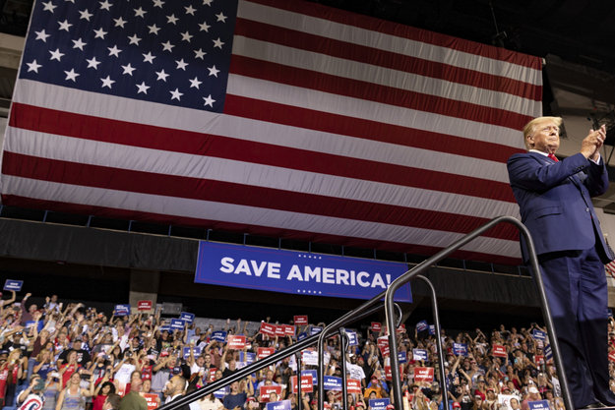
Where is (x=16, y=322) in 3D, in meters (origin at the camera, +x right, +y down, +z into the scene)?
(-4.55, 1.84, 7.45)

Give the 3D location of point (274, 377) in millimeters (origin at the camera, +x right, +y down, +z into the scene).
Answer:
(-472, 2416, 6779)

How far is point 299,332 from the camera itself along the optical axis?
993cm

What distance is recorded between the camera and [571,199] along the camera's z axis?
2.06 m

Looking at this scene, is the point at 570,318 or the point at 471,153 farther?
the point at 471,153

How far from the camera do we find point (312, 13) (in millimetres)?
7269

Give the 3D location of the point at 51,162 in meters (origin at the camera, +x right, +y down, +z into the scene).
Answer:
(-3.38, -0.56, 6.28)

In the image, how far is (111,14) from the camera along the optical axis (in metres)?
6.38

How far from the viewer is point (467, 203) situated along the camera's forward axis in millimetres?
7775

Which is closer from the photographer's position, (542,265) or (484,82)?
(542,265)

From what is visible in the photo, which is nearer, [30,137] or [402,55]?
[30,137]

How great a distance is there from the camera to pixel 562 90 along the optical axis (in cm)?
1499

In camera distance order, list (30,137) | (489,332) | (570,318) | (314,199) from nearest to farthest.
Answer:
(570,318)
(30,137)
(314,199)
(489,332)

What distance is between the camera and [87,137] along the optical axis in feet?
20.5

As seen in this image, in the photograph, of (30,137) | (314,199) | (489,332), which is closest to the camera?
(30,137)

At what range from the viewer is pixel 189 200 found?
6.94 m

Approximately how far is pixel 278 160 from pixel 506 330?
8.18 m

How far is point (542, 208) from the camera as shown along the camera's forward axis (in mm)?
2081

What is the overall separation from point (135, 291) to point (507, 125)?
7812 millimetres

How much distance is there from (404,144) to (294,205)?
1.93 m

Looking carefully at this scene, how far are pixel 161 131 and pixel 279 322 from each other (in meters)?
6.48

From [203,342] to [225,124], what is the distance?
383cm

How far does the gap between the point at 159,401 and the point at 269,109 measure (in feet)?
13.3
